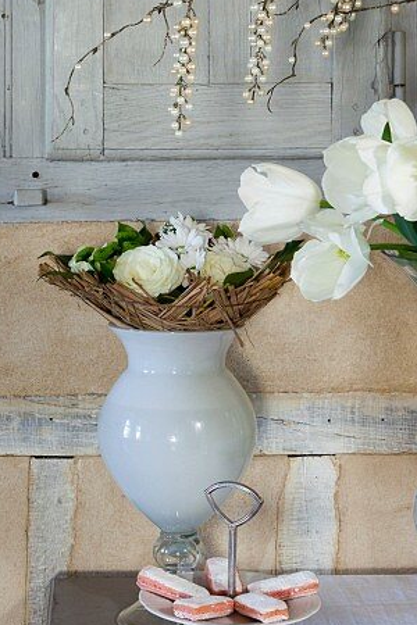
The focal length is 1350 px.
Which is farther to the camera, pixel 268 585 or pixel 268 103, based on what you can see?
pixel 268 103

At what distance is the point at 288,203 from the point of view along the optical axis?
54.6 inches

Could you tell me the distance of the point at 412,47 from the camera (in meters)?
1.98

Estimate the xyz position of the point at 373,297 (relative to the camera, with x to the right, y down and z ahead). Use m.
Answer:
(0.24, -0.02, 2.02)

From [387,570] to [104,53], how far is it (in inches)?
34.2

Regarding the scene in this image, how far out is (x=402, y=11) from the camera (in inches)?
77.6

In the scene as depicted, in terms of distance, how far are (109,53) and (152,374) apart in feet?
1.66

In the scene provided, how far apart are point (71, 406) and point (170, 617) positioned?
1.77 ft

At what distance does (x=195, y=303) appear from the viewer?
5.48 feet

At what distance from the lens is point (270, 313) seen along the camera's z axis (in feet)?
6.61

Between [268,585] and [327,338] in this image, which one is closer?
[268,585]

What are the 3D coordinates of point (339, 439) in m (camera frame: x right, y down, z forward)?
(0.19, 0.19, 2.04)

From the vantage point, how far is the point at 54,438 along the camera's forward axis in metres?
2.00

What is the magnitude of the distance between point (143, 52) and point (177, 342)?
1.58ft

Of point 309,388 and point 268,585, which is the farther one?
point 309,388

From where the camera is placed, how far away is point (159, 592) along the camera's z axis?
1.60 metres

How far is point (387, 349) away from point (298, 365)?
0.44 feet

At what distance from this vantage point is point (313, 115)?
1.99 metres

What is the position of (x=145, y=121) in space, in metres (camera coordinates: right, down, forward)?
(-0.09, -0.28, 1.97)

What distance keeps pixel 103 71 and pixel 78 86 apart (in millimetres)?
43

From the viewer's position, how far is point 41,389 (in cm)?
199
